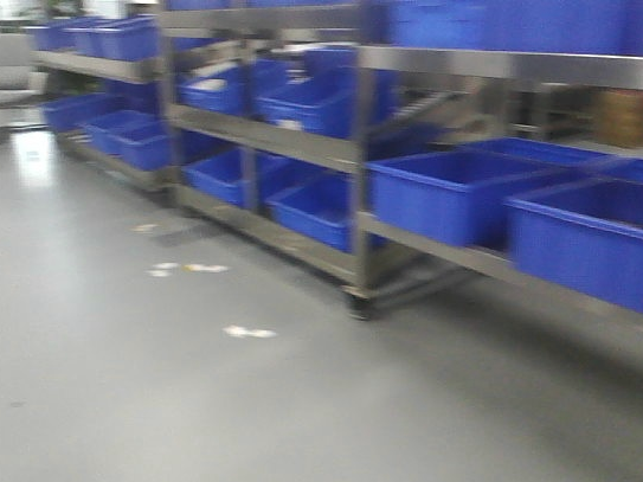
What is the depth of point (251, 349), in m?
1.897
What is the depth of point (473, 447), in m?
1.430
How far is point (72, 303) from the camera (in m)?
2.164
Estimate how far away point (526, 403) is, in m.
1.569
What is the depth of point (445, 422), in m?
1.522
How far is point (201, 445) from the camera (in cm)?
145.6
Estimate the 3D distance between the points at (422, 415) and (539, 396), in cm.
32.9
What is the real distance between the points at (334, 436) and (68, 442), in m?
0.670
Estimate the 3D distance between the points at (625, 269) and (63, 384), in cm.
148.9
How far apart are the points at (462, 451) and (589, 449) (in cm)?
30.3
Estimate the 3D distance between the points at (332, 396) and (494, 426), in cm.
42.6
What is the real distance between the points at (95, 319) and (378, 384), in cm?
102.0
